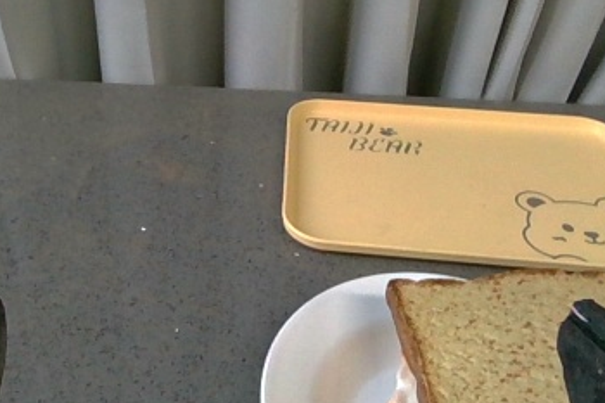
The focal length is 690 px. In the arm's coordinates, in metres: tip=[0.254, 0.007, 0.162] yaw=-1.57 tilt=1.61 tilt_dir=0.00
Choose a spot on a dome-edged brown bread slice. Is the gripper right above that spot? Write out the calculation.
Dome-edged brown bread slice: at (479, 339)
Where the gripper would land: below the picture
Gap right in the picture ≈ 0.128 m
Gap up in the picture ≈ 0.182 m
Picture right, in the arm's axes = (cos(yaw), sin(yaw)) = (cos(-1.57), sin(-1.57)) = (0.001, -1.000)
Picture up, in the arm's axes = (-sin(yaw), cos(yaw)) = (1.000, 0.001)
Move = gap right · picture right + gap up · picture up = 0.128 · (0.001, -1.000) + 0.182 · (1.000, 0.001) = (0.182, -0.128) m
Goal = tip + move = (0.254, 0.007) + (0.182, -0.128) = (0.436, -0.121) m
Length of the move = √(0.182² + (-0.128)²) = 0.223 m
Lined up (within 0.02 m)? 0.223 ≥ 0.02, so no
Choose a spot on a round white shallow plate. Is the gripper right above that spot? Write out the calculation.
Round white shallow plate: at (329, 374)
Where the gripper would land: below the picture
Gap right in the picture ≈ 0.062 m
Gap up in the picture ≈ 0.206 m
Picture right, in the arm's axes = (cos(yaw), sin(yaw)) = (cos(-1.57), sin(-1.57)) = (0.001, -1.000)
Picture up, in the arm's axes = (-sin(yaw), cos(yaw)) = (1.000, 0.001)
Move = gap right · picture right + gap up · picture up = 0.062 · (0.001, -1.000) + 0.206 · (1.000, 0.001) = (0.206, -0.062) m
Goal = tip + move = (0.254, 0.007) + (0.206, -0.062) = (0.460, -0.055) m
Length of the move = √(0.206² + (-0.062)²) = 0.215 m
Lined up (within 0.02 m)? 0.215 ≥ 0.02, so no
